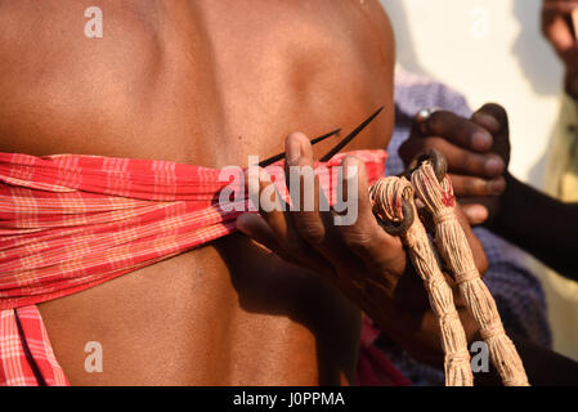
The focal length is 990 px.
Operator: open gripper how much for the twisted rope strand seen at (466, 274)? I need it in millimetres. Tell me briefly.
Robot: About 15 millimetres.
